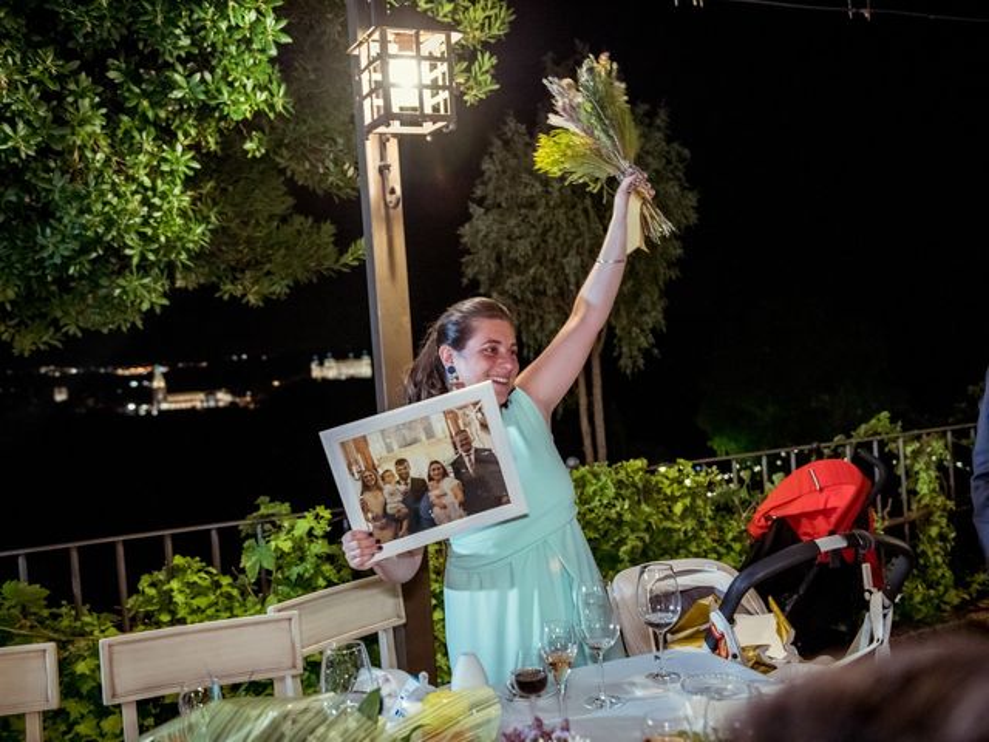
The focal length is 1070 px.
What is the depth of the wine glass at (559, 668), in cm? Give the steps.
Edge pixels: (554, 620), (566, 718)
Actual size ≈ 22.6 cm
Apparent size = √((566 - 554)² + (718 - 620)²) = 99 px
Distance from the camera = focal length · actual size / apparent size = 1070 · 22.6 / 99 = 244.3 cm
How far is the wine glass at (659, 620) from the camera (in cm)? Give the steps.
Edge pixels: (653, 562), (670, 683)
Actual size ≈ 30.8 cm
Apparent size = √((670 - 653)² + (683 - 562)²) = 122 px
Distance from the camera = focal length · actual size / apparent size = 1070 · 30.8 / 122 = 270.1 cm
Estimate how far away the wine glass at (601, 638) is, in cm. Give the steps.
Edge pixels: (595, 583), (608, 708)
Actual size ≈ 30.0 cm
Apparent size = √((608 - 595)² + (708 - 583)²) = 126 px
Distance from the camera = focal length · actual size / apparent size = 1070 · 30.0 / 126 = 254.8 cm
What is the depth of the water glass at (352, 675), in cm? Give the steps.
Edge pixels: (351, 640), (351, 703)
Actual size ≈ 13.9 cm
Apparent size = 703 - 640 = 63 px
Distance from the camera = focal length · actual size / apparent size = 1070 · 13.9 / 63 = 236.1 cm
